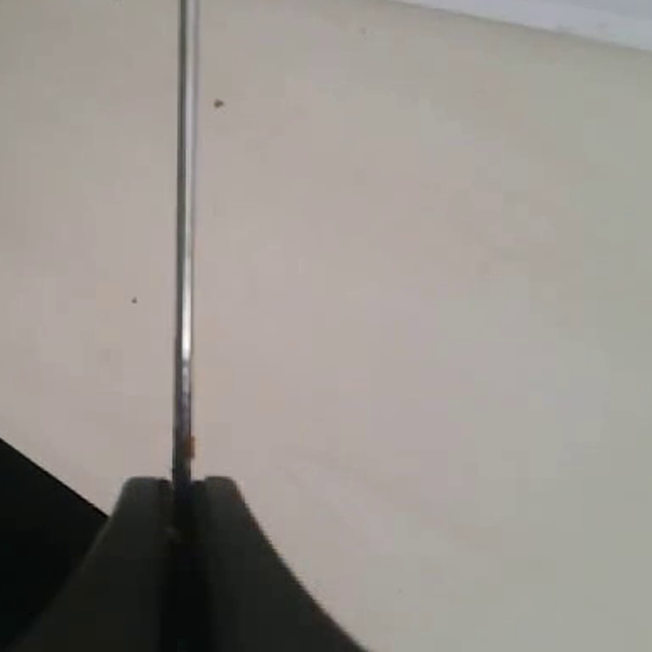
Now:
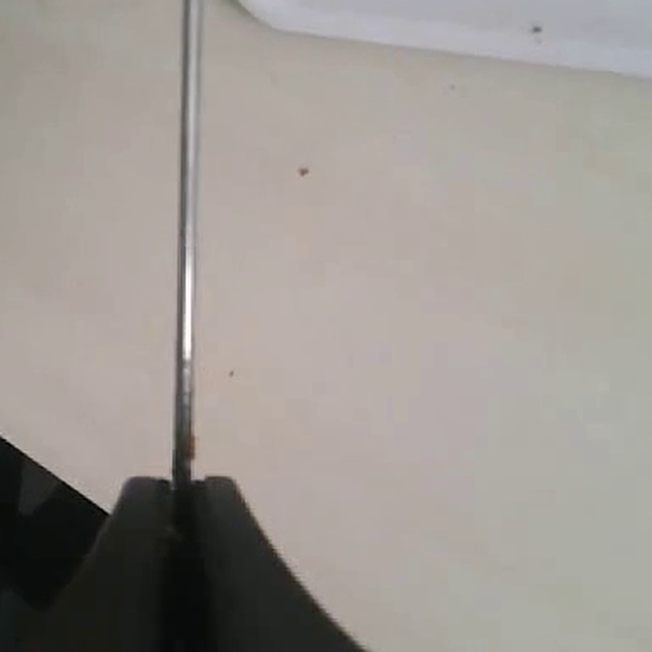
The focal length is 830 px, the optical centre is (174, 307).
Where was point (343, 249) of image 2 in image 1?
[253, 182]
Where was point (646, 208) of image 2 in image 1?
[527, 153]
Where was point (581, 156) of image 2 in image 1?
[474, 102]
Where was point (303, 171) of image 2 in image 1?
[218, 103]
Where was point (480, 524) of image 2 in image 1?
[360, 446]
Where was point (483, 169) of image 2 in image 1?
[387, 111]
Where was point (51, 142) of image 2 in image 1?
out of view
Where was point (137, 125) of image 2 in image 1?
[58, 49]
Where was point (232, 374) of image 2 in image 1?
[137, 302]
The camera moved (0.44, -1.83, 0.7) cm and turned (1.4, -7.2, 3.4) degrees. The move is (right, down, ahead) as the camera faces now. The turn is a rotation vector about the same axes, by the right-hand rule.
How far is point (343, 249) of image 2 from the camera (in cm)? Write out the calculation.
Match in image 1: (253, 182)
Lens distortion: small
Corrected for the turn = (253, 182) rotated by (-1.4, 7.2, -3.4) degrees = (352, 193)
Parallax in y = 193 − 249 = -56 px
Pixels from centre = 193 − 307 = -114 px
Depth = (focal length × move down − pixels from centre × move ahead) / parallax = (830 × (-1.83) − (-114) × 0.7) / (-56) = (-1518.9 − (-79.8)) / (-56) = -1439.1 / (-56) = 25.7 cm
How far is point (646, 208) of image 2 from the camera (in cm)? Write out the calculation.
Match in image 1: (527, 153)
Lens distortion: small
Corrected for the turn = (527, 153) rotated by (-1.4, 7.2, -3.4) degrees = (646, 140)
Parallax in y = 140 − 208 = -68 px
Pixels from centre = 140 − 307 = -167 px
Depth = (focal length × move down − pixels from centre × move ahead) / parallax = (830 × (-1.83) − (-167) × 0.7) / (-68) = (-1518.9 − (-116.9)) / (-68) = -1402 / (-68) = 20.6 cm
